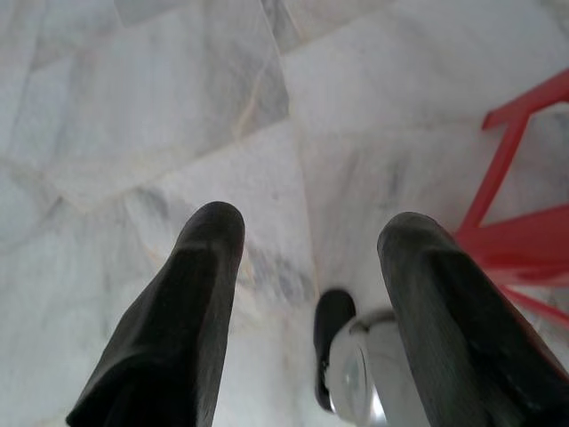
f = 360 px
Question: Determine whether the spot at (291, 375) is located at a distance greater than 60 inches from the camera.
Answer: No.

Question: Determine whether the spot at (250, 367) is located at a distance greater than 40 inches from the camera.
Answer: No.

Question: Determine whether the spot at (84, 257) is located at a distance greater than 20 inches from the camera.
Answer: Yes.

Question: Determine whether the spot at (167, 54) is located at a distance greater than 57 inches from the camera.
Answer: No.

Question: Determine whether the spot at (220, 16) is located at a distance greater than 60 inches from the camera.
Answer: No.

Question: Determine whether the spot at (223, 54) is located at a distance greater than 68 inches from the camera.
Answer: No.

